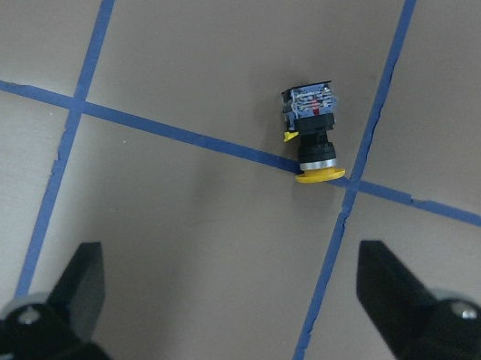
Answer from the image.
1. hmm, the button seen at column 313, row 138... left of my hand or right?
Right.
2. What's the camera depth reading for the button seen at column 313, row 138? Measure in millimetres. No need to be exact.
Approx. 327 millimeters.
